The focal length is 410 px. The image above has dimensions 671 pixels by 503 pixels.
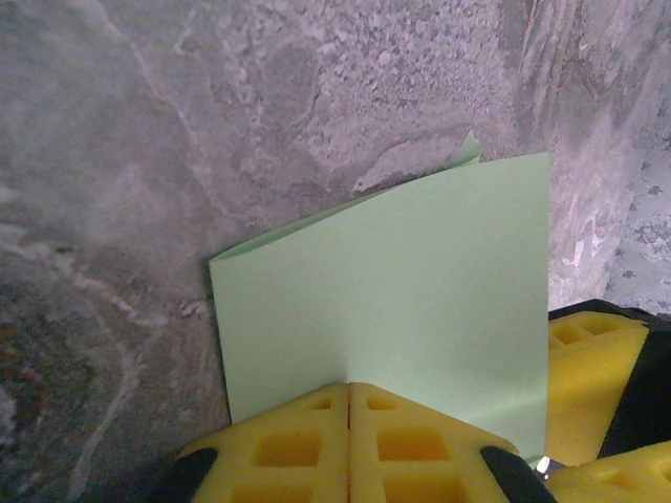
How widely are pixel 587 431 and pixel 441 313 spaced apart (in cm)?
8.5

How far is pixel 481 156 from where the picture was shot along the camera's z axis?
0.119 metres

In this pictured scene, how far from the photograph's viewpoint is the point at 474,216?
0.100 metres

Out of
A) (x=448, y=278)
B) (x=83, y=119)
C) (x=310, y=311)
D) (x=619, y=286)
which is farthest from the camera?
(x=619, y=286)

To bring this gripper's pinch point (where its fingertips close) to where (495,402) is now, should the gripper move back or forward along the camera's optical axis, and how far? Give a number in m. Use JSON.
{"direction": "forward", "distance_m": 0.024}

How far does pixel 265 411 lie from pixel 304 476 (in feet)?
0.067

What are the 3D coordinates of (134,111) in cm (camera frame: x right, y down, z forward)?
(-2.3, -1.6, 4.6)

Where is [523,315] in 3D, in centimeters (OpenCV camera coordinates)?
(5.1, 1.8, 11.5)

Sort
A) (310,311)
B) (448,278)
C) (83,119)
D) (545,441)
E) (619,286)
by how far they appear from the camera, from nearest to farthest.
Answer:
(83,119)
(310,311)
(448,278)
(545,441)
(619,286)

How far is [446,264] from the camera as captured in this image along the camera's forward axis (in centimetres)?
9.7

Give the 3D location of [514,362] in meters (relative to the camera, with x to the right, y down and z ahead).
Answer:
(0.050, 0.031, 0.117)

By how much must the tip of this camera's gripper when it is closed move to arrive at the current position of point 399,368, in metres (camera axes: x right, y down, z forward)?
(0.012, -0.008, 0.002)

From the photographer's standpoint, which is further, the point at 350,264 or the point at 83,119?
the point at 350,264

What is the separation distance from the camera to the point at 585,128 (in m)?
0.204

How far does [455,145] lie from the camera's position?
0.105m

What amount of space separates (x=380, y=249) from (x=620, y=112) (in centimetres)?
26.3

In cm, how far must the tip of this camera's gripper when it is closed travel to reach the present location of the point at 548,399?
7.6

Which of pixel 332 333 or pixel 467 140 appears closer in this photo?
pixel 332 333

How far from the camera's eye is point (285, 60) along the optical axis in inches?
2.32

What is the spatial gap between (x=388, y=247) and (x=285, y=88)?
0.039 m

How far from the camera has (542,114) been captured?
149 mm

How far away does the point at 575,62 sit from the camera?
0.161 m

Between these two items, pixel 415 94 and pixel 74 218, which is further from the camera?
pixel 415 94

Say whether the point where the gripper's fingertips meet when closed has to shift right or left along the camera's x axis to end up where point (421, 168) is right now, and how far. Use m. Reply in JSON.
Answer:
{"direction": "right", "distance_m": 0.018}

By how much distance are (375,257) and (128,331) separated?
0.047 m

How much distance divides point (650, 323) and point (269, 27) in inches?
5.96

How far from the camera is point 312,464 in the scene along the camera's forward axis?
0.069 meters
